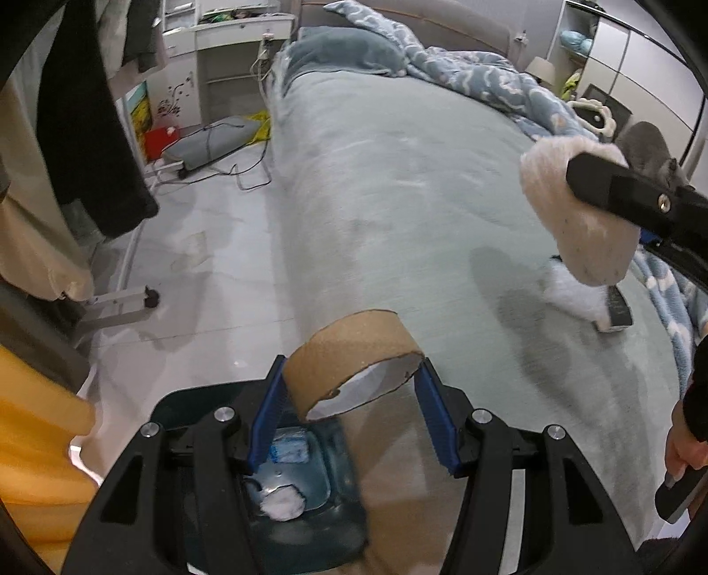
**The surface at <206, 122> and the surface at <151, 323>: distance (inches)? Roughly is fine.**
49 inches.

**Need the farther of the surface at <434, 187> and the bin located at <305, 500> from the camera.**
The bin located at <305, 500>.

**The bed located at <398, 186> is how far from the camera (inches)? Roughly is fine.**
10 inches.

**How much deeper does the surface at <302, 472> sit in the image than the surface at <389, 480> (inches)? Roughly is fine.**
11 inches.

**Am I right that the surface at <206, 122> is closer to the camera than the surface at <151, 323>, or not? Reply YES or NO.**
NO.

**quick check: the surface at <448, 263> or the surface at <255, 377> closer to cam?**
The surface at <448, 263>.

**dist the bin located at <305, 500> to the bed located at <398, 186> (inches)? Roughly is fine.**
21 inches.

